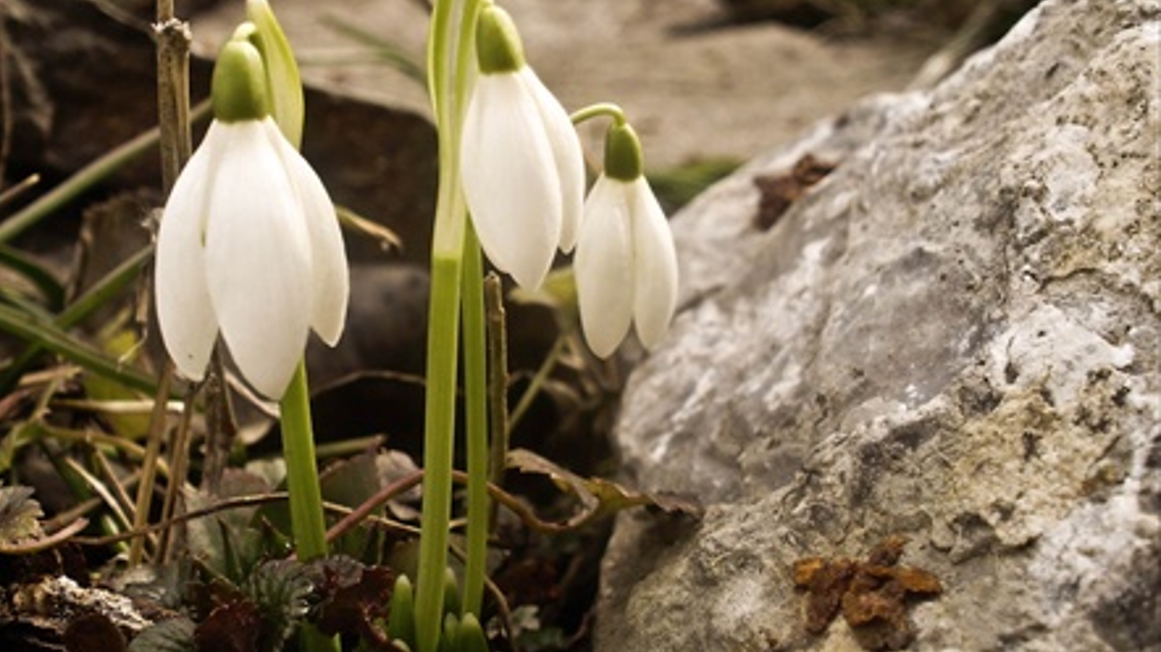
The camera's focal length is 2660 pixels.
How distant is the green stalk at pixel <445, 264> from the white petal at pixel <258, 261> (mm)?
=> 21 mm.
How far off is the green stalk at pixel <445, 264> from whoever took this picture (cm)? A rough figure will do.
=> 23 cm.
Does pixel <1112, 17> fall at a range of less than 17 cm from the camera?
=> No.
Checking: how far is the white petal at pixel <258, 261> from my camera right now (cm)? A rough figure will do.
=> 21 cm.
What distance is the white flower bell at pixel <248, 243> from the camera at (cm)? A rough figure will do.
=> 21 cm.
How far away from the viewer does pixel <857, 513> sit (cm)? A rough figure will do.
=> 24 cm.
